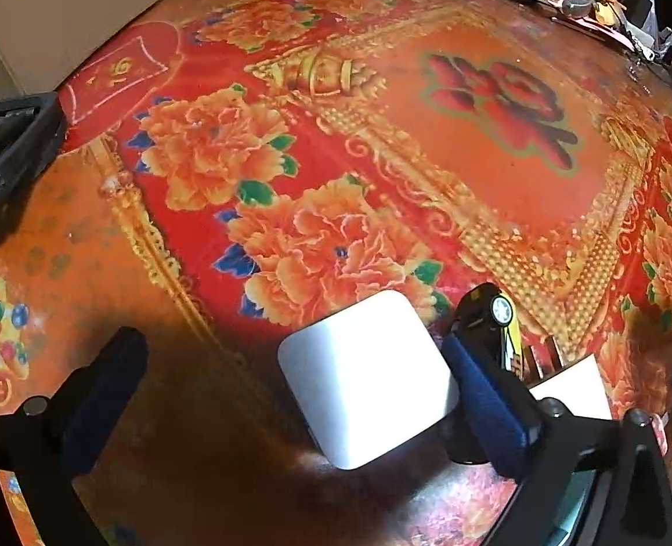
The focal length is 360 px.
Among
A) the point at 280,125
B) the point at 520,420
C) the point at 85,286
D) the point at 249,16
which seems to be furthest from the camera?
the point at 249,16

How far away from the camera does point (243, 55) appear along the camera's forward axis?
23.0cm

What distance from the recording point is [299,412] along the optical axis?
0.14m

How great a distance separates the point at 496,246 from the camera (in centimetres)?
17.8

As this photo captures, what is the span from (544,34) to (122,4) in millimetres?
493

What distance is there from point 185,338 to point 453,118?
211mm

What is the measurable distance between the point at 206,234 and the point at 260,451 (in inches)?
4.09

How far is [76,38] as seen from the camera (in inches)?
7.75

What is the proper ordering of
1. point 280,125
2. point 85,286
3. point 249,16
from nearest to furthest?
1. point 85,286
2. point 280,125
3. point 249,16

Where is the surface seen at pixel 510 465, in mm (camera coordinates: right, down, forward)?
(45, 50, 74)

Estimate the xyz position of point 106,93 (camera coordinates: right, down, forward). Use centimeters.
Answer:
(-17.3, -13.4, 20.5)

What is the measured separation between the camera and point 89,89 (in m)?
0.21

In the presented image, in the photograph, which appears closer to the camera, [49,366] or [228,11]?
[49,366]

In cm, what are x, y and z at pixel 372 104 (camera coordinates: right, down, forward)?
(2.6, -10.9, 21.5)

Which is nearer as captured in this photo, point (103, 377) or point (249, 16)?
point (103, 377)

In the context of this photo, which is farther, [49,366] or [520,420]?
[49,366]

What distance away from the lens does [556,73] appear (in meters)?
0.28

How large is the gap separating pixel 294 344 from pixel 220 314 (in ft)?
0.17

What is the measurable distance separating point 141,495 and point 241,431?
55 millimetres

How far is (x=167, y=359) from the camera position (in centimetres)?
14.0

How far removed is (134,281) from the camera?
0.496 feet

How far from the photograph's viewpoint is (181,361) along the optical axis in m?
0.14

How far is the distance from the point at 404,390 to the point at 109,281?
0.14 meters
